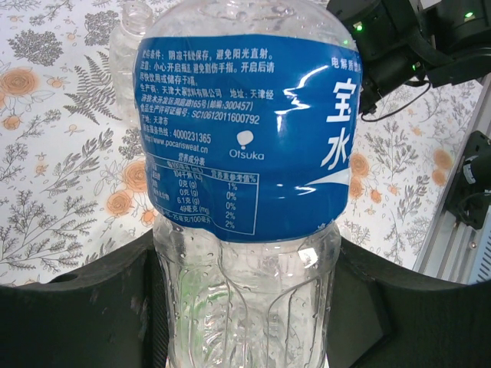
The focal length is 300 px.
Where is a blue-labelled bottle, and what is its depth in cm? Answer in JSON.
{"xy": [248, 86], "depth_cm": 6.2}
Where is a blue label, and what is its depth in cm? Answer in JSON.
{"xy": [248, 115], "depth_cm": 6.3}
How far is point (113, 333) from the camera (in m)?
0.072
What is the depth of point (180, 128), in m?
0.070
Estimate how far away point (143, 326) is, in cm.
9.2
